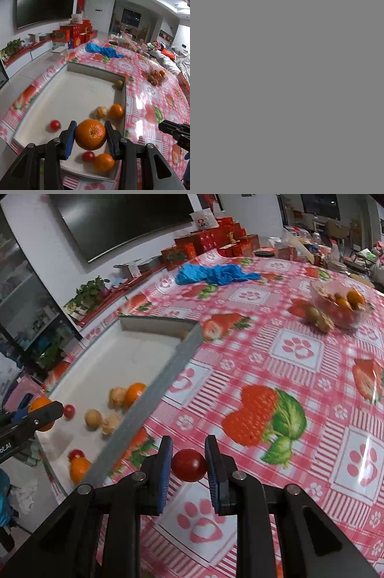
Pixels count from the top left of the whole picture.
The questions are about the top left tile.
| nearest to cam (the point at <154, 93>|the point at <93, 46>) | the point at <154, 93> |
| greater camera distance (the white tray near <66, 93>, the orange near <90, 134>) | the white tray |
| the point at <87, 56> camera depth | 0.427 m |
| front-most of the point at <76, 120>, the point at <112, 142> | the point at <112, 142> |
